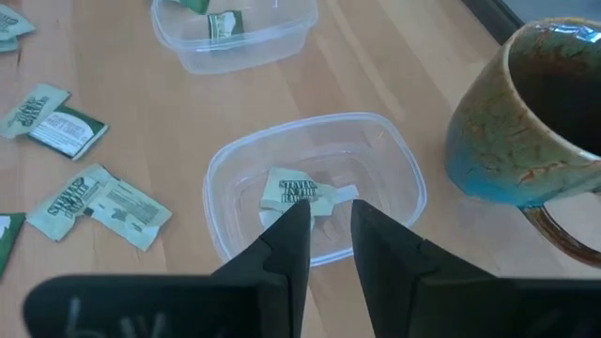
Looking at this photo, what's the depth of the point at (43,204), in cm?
around 23.4 cm
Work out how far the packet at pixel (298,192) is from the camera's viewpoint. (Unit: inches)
around 9.4 in
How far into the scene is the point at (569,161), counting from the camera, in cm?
around 15.5 cm
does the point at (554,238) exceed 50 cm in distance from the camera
no
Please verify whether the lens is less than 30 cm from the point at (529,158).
yes
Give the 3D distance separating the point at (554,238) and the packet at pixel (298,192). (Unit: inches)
around 7.2 in
